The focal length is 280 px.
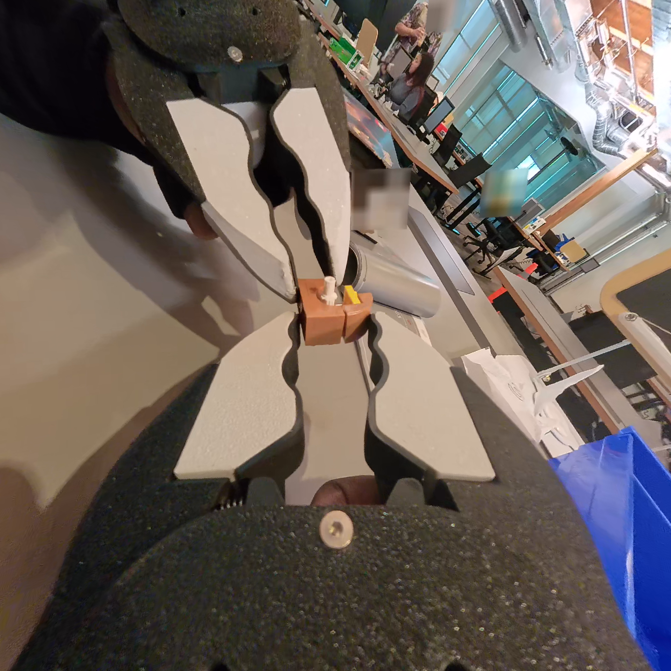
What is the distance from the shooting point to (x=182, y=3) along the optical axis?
0.111 meters

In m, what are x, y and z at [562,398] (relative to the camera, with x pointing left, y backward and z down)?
(-1.183, -1.467, 0.330)

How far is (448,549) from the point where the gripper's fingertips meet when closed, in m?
0.109

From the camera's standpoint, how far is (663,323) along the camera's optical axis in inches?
15.53

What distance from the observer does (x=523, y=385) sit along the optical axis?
448mm

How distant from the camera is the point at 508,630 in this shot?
1.56 inches

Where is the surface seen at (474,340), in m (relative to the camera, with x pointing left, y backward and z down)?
(-0.220, -0.445, 0.008)

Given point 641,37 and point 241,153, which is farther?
point 641,37

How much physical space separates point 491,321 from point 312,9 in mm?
4858

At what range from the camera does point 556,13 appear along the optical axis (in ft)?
14.496

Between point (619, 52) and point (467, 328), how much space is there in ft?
22.898

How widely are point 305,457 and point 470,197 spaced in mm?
5110

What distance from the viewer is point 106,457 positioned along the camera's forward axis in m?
0.123

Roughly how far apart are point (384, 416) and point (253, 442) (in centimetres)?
3.4

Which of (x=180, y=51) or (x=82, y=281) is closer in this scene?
(x=180, y=51)

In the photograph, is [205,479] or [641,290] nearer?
[205,479]

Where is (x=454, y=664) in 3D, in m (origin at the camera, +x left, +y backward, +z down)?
(-0.016, -0.037, 0.043)

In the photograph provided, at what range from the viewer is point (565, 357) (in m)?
1.351

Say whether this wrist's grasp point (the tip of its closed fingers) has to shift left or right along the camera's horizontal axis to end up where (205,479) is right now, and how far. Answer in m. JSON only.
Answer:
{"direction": "left", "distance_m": 0.028}

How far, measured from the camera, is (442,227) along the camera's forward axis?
14.927 ft

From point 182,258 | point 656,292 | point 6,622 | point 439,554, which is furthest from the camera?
point 656,292

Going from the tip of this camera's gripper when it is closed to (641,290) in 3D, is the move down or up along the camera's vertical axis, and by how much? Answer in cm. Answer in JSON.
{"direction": "up", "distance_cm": 5.7}

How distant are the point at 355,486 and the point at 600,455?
244 mm

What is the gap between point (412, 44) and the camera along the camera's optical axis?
2.937m

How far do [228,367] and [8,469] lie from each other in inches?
3.81

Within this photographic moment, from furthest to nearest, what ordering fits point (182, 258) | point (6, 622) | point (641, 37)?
point (641, 37) → point (182, 258) → point (6, 622)

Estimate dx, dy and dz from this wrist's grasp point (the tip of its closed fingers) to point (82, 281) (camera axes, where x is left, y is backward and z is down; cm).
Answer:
(13.9, -1.1, -2.0)
